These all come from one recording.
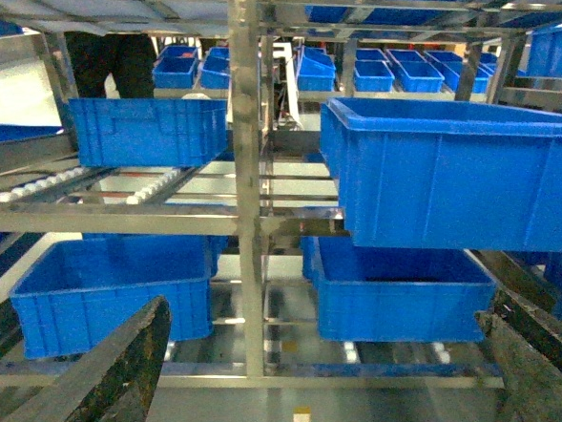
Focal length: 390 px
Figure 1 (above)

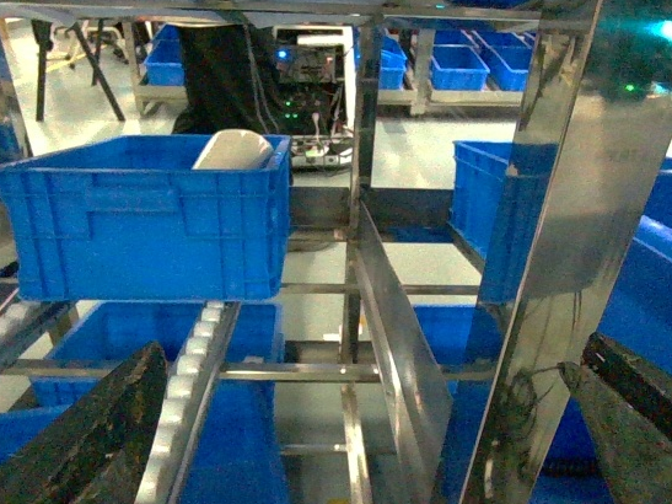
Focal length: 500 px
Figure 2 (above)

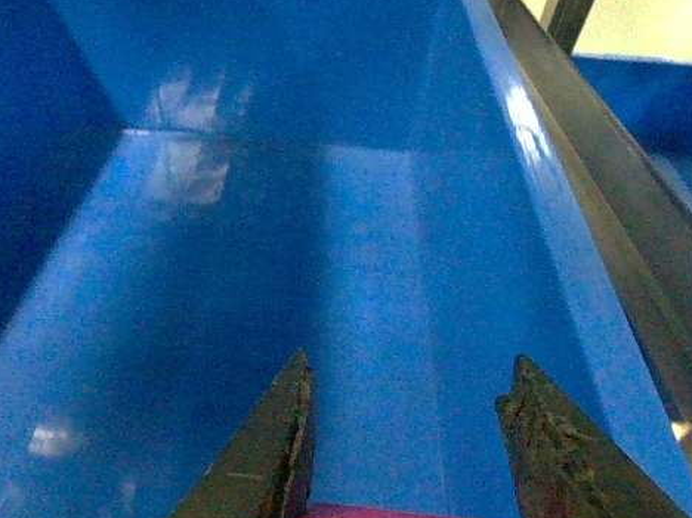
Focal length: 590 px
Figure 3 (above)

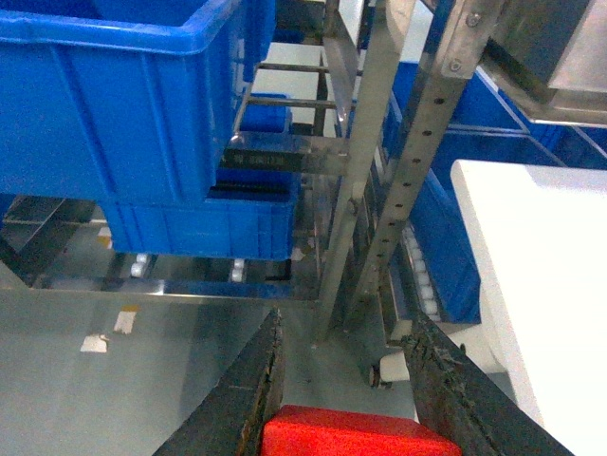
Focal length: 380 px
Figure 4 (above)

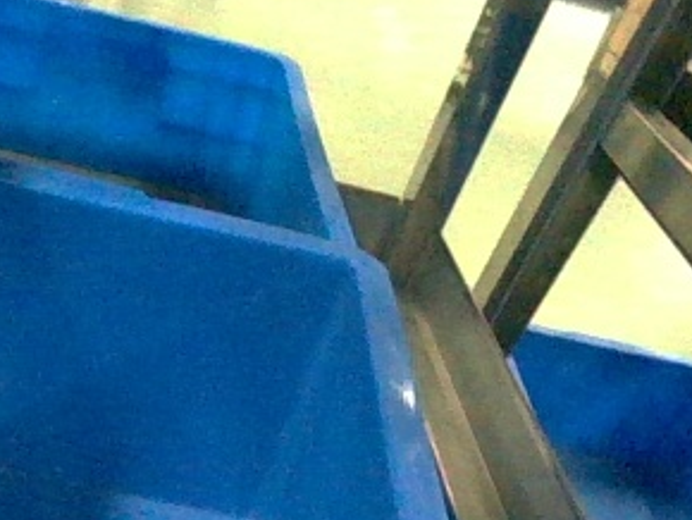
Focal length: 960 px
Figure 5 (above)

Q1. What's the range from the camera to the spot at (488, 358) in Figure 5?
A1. 0.748 m, roughly.

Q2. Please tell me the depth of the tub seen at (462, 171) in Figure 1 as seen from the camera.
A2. Depth: 0.475 m.

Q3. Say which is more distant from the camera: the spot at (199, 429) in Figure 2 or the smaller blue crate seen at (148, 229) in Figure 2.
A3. The smaller blue crate seen at (148, 229) in Figure 2 is further away.

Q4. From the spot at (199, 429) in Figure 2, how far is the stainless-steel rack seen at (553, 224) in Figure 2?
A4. My estimate is 0.383 m.

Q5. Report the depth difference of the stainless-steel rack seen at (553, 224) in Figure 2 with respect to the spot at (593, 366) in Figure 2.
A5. It's 0.077 m farther away.

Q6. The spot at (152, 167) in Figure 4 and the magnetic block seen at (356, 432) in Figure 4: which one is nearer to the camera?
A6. The magnetic block seen at (356, 432) in Figure 4, I think.

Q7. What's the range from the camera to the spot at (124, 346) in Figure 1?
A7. The camera is 0.078 m from the spot at (124, 346) in Figure 1.

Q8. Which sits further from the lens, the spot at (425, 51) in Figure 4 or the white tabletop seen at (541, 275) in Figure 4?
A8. Farther: the spot at (425, 51) in Figure 4

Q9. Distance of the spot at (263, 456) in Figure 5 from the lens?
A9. The spot at (263, 456) in Figure 5 sits about 0.500 m away.

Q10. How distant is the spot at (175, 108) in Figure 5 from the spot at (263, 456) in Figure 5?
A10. roughly 0.445 m

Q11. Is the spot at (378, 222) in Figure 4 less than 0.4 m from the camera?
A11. Nope.

